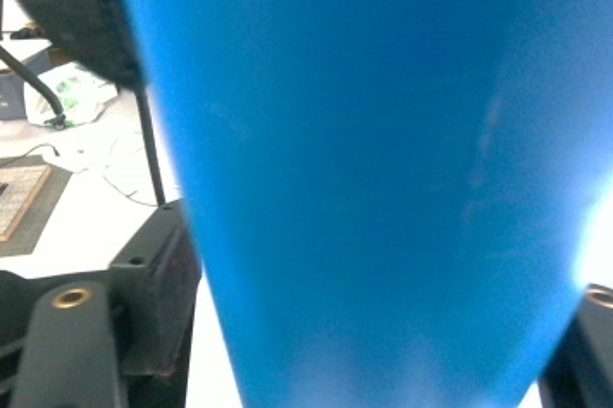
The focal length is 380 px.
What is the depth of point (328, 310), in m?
0.051
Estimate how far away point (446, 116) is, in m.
0.036
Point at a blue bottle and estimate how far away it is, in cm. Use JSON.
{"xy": [384, 193], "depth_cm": 4.0}
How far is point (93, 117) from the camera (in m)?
2.541
